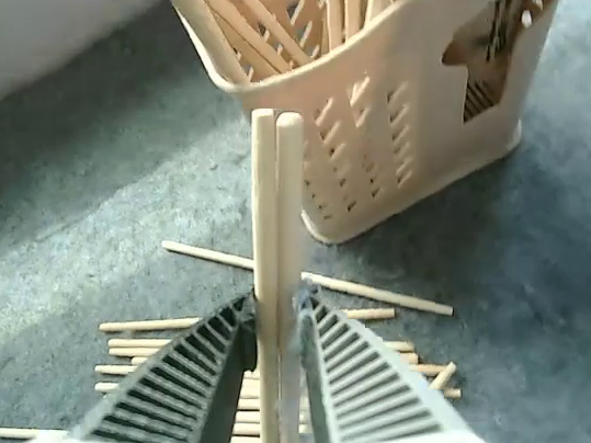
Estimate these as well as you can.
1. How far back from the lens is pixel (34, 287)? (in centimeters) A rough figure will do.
36
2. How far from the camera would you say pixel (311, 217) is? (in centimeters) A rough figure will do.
28
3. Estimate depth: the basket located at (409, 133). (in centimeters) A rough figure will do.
24
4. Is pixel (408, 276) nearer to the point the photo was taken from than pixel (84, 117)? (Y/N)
Y.
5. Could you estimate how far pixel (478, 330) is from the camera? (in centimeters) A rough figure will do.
27
